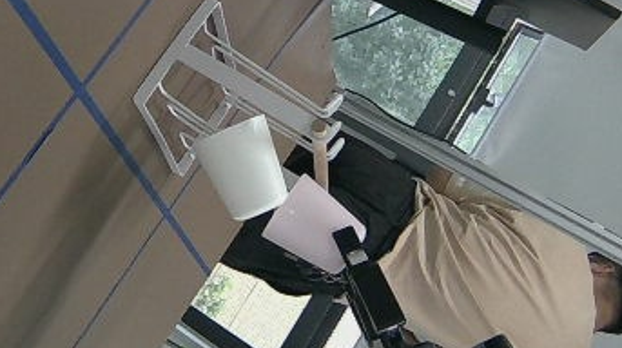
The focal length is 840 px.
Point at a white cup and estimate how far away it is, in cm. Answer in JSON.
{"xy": [238, 154], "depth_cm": 76.9}
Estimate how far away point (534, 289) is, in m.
1.61
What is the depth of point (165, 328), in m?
1.34
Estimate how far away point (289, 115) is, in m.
0.77
